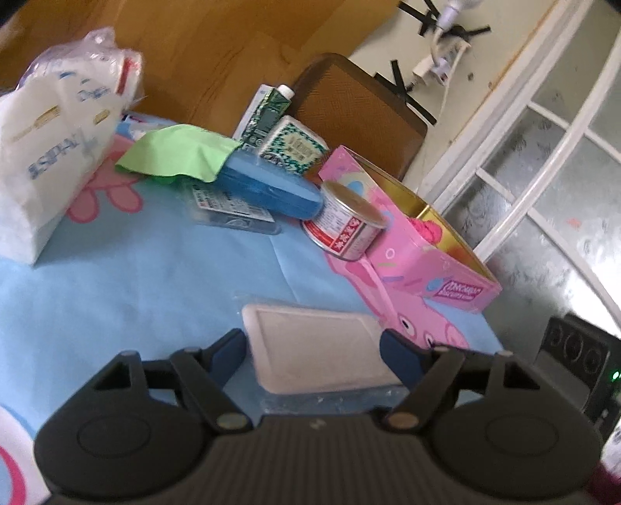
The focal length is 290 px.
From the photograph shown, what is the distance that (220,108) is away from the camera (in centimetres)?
42.3

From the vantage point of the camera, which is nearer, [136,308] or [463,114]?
[136,308]

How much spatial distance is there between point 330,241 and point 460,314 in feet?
0.89

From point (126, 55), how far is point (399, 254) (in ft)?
1.42

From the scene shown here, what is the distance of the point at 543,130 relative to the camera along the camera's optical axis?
1.703 ft

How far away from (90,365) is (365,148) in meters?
0.60

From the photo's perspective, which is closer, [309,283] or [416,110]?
[309,283]

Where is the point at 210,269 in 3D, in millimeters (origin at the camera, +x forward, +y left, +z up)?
(184, 71, -1)

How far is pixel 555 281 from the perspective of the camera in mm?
467

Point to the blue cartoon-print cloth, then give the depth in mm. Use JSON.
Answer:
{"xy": [135, 287], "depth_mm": 135}

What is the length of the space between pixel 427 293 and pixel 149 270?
1.081ft

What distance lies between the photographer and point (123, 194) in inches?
7.02

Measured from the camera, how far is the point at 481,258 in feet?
1.97

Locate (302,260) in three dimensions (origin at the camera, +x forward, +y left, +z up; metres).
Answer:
(0.260, 0.014, 0.006)

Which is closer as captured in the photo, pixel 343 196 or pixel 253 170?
pixel 253 170

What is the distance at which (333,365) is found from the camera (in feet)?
0.50

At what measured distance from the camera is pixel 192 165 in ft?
0.67

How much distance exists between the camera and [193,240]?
0.19 metres
